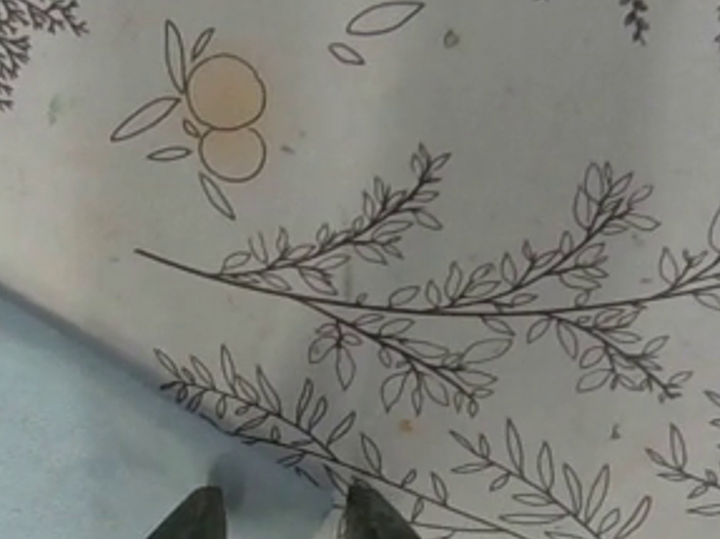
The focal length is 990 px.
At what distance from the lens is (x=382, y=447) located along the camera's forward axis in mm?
145

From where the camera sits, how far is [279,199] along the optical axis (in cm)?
13.3

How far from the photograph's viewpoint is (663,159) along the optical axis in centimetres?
12.9

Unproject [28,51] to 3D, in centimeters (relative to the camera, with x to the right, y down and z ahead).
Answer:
(-4.3, -2.8, 12.8)

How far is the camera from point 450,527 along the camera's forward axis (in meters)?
0.150

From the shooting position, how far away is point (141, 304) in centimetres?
13.9

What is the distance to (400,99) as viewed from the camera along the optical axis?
128mm

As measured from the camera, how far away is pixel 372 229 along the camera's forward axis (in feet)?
0.440

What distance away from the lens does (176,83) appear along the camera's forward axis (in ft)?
0.422

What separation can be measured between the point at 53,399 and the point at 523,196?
0.245 feet

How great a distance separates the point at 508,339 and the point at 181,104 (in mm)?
54

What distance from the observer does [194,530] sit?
11.7cm

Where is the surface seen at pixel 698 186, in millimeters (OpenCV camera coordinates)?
(43, -10, 130)

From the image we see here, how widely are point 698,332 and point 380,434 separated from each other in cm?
4.6

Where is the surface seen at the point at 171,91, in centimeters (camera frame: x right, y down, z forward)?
(-2.4, -2.3, 12.9)

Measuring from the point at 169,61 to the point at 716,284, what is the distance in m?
0.077

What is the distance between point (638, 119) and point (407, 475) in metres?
0.060
